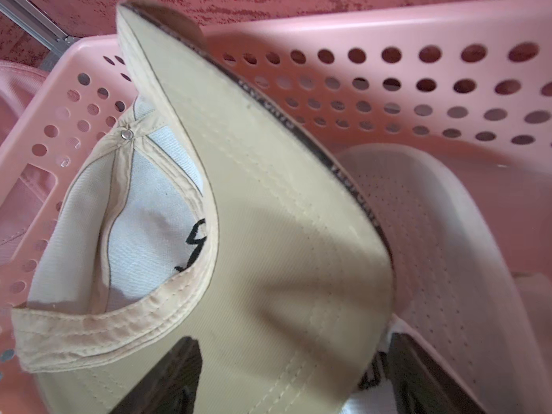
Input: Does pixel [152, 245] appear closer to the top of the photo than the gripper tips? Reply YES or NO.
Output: YES.
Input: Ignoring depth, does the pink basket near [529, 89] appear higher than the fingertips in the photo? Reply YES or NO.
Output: YES.
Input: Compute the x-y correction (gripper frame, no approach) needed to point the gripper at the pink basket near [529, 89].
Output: 92 millimetres to the right, 78 millimetres up.
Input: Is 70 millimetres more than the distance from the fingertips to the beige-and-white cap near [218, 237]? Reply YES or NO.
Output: YES.
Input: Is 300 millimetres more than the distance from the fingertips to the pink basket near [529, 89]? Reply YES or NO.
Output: YES.
